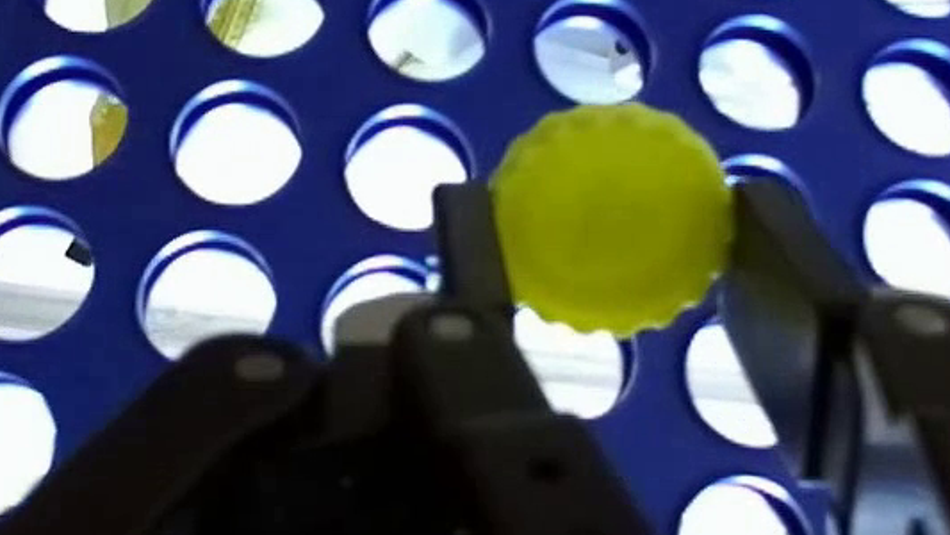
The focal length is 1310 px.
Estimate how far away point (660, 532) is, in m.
0.236
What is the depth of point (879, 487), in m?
0.115
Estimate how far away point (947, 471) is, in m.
0.096
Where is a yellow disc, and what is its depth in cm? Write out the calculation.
Pixel: (608, 182)
Endpoints: (592, 106), (636, 330)
Apparent span = √((636 − 592)² + (330 − 106)²) = 228 px
Actual span ≈ 2.8 cm
Depth = focal length × actual span / apparent span = 1310 × 2.8 / 228 = 16.1 cm
